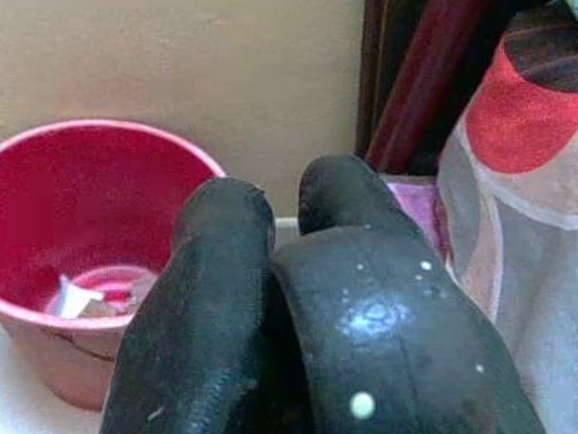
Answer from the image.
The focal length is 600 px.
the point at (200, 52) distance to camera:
58.2 cm
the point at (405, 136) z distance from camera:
54.2 cm
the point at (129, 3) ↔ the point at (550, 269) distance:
41.4 cm
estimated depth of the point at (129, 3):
53.3 cm
